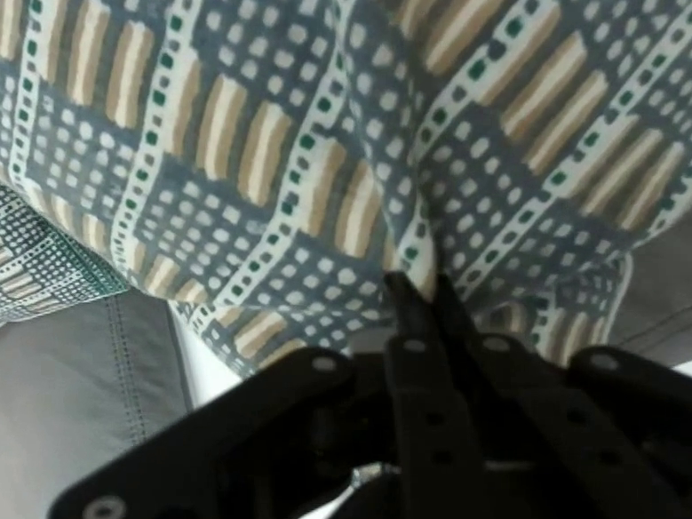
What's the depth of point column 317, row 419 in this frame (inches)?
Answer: 4.6
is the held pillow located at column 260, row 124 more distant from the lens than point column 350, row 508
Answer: Yes.
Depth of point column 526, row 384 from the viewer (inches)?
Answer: 4.4
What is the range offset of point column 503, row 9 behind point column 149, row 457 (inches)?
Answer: 2.0
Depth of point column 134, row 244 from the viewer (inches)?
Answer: 7.4
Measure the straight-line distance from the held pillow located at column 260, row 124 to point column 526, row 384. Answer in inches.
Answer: 3.6
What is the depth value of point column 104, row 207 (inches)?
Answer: 7.2
